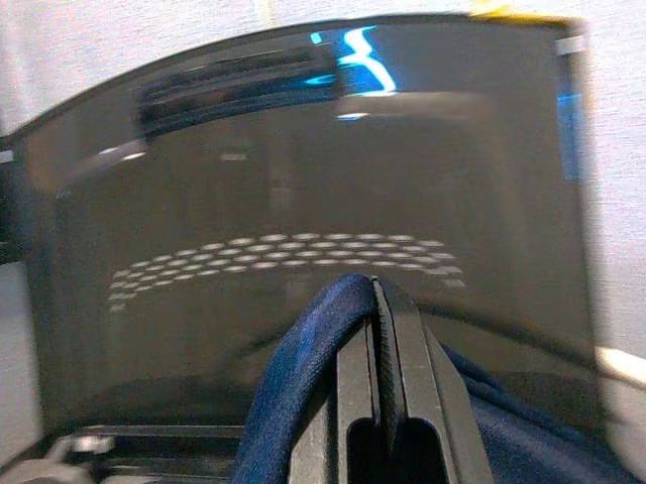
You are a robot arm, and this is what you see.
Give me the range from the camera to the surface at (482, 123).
about 0.270 m
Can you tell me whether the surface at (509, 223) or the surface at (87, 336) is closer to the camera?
the surface at (509, 223)
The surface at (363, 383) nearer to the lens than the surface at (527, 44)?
yep
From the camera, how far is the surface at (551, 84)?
about 0.259 m
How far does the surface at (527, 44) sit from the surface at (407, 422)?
about 0.272 m
